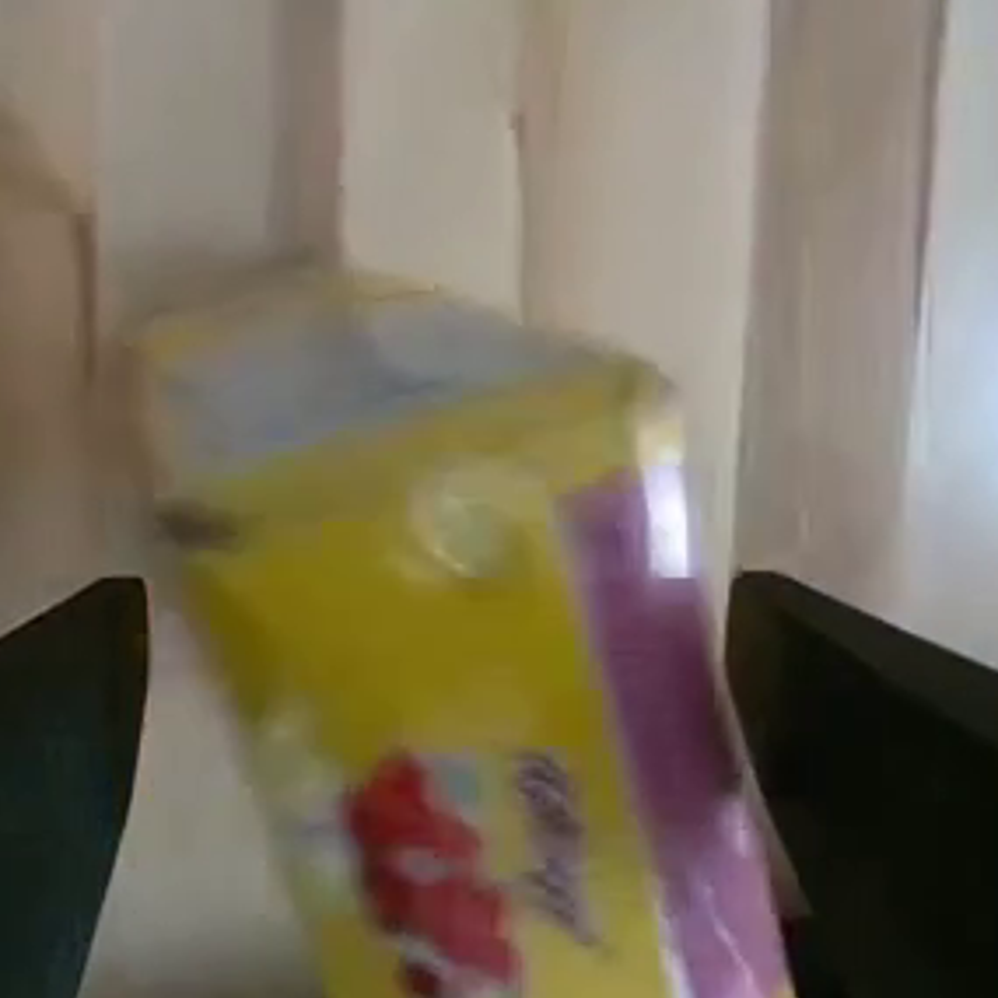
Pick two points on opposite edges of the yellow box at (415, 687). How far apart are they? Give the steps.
True size: about 4.3 cm
Endpoints: (235, 724), (705, 628)
Apparent size = sqrt((705 - 235)^2 + (724 - 628)^2) = 480 px
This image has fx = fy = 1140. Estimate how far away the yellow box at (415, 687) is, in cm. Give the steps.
Depth = focal length * true size / apparent size = 1140 * 4.3 / 480 = 10.2 cm
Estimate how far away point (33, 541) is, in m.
0.202
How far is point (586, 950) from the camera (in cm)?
10.0
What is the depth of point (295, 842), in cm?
10.3
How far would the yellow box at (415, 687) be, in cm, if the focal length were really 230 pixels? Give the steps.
Depth = focal length * true size / apparent size = 230 * 4.3 / 480 = 2.1 cm
